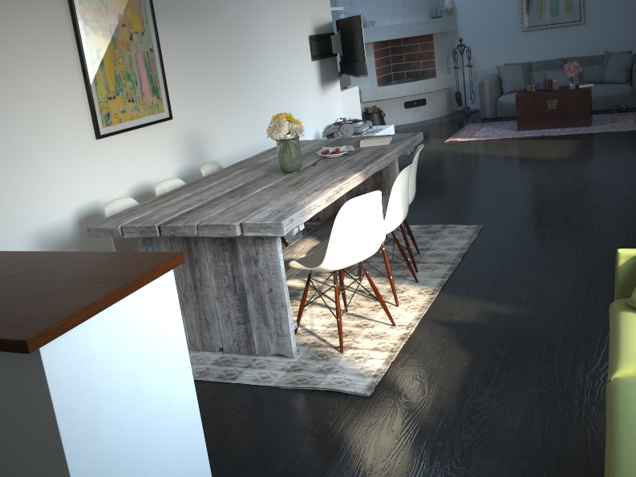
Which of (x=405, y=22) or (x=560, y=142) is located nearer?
(x=560, y=142)

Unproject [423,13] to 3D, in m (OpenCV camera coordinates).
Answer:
(1.72, -3.66, 11.42)

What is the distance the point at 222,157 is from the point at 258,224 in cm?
264

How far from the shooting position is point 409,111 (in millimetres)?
11611

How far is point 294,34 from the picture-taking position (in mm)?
7018

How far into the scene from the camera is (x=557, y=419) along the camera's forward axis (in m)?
2.82

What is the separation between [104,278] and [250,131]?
410 centimetres

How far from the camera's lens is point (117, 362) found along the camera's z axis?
7.13 ft

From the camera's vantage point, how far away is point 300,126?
4277 mm

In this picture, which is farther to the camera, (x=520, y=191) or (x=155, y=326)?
(x=520, y=191)

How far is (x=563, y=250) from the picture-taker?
185 inches

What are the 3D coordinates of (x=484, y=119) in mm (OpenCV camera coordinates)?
(2575, -1855, 10981)

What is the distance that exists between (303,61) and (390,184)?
8.22 ft

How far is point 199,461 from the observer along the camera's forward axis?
101 inches

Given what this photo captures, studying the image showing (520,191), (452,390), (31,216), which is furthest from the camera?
(520,191)

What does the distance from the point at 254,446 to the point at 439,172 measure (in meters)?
5.14

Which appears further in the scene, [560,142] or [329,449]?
[560,142]

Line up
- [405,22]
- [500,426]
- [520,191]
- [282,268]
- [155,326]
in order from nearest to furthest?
[155,326], [500,426], [282,268], [520,191], [405,22]

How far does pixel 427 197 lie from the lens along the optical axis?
6.58 meters

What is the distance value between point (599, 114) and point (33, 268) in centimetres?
917

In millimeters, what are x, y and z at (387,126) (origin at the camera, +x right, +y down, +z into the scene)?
(775, -1248, 7860)

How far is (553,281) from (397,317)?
99 cm

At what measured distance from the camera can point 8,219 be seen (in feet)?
12.6
